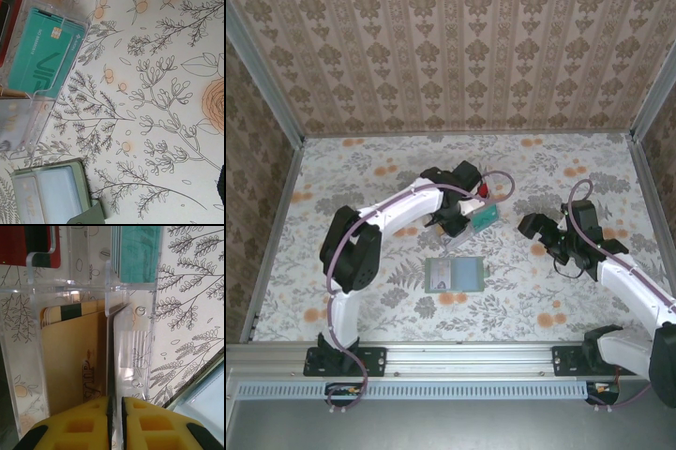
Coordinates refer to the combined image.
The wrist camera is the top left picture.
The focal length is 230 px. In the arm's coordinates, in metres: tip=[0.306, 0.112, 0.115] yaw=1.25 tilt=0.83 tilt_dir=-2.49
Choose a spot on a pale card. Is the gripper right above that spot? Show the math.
Pale card: pixel (9, 121)
Going straight down, the gripper lands at: (197, 134)
Error right in the picture ≈ -0.200 m
Error up in the picture ≈ -0.001 m
Picture right, in the arm's axes = (cos(yaw), sin(yaw)) = (cos(1.25), sin(1.25)) = (0.315, 0.949)
Picture up, in the arm's axes = (-sin(yaw), cos(yaw)) = (-0.949, 0.315)
Move = error right × picture right + error up × picture up = -0.200 × (0.315, 0.949) + (-0.001) × (-0.949, 0.315) = (-0.062, -0.190) m
New position = tip + move = (0.306, 0.112) + (-0.062, -0.190) = (0.244, -0.078) m
Length of the move = √((-0.062)² + (-0.190)²) = 0.200 m
Lined up (within 0.02 m)? 0.200 ≥ 0.02, so no
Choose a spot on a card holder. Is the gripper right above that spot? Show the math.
Card holder: pixel (82, 184)
Going straight down, the gripper lands at: (197, 134)
Error right in the picture ≈ -0.119 m
Error up in the picture ≈ -0.067 m
Picture right, in the arm's axes = (cos(yaw), sin(yaw)) = (cos(1.25), sin(1.25)) = (0.315, 0.949)
Picture up, in the arm's axes = (-sin(yaw), cos(yaw)) = (-0.949, 0.315)
Move = error right × picture right + error up × picture up = -0.119 × (0.315, 0.949) + (-0.067) × (-0.949, 0.315) = (0.026, -0.134) m
New position = tip + move = (0.306, 0.112) + (0.026, -0.134) = (0.332, -0.022) m
Length of the move = √(0.026² + (-0.134)²) = 0.136 m
Lined up (within 0.02 m)? 0.136 ≥ 0.02, so no
